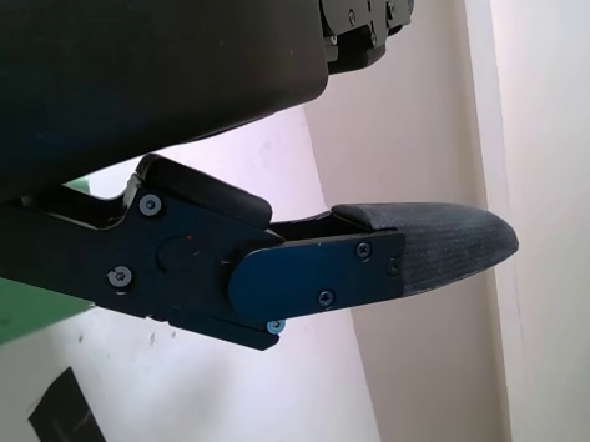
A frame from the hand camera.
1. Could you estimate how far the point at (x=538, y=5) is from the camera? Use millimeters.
493 millimeters
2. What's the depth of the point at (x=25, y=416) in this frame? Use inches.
7.1 inches
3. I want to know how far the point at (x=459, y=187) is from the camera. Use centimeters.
53.1 centimeters
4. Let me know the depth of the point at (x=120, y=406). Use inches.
8.9 inches
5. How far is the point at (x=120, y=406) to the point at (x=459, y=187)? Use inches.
16.4 inches
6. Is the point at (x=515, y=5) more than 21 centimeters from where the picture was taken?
Yes
